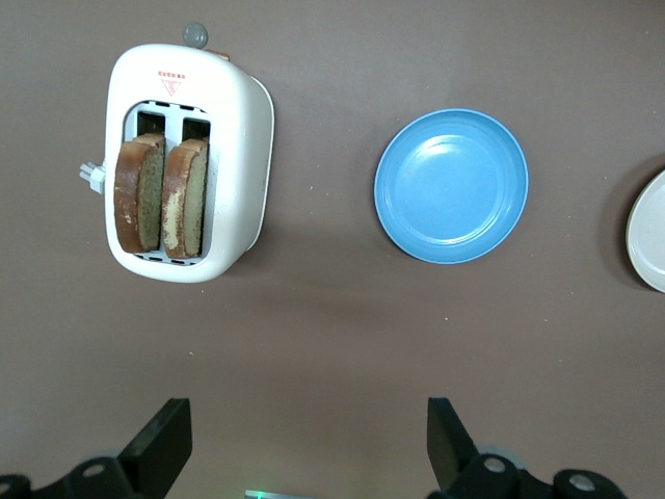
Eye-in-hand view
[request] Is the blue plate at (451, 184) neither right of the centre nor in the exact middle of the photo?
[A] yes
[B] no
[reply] [B] no
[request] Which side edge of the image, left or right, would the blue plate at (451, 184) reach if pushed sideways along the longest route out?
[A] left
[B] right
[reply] [A] left
